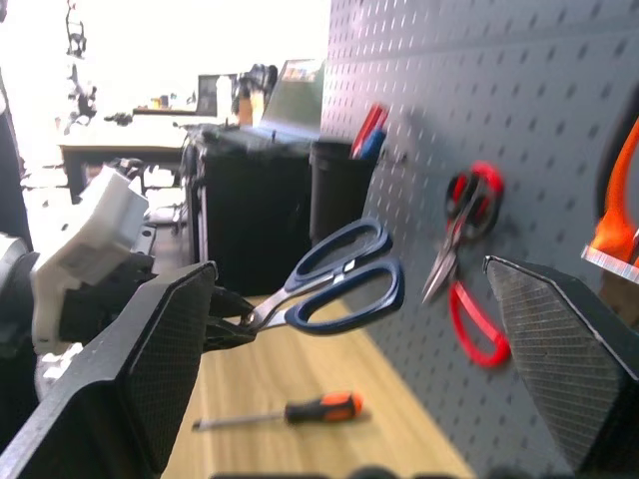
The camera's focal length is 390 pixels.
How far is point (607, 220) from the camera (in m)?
0.214
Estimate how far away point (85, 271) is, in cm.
18.1
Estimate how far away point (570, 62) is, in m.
0.255
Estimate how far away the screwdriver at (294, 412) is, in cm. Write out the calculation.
Real size ≈ 18.3 cm
Endpoints: (192, 428), (362, 403)
Apparent size = √((362 - 192)² + (428 - 403)²) = 172 px
Depth = focal length × real size / apparent size = 390 × 18.3 / 172 = 41.5 cm
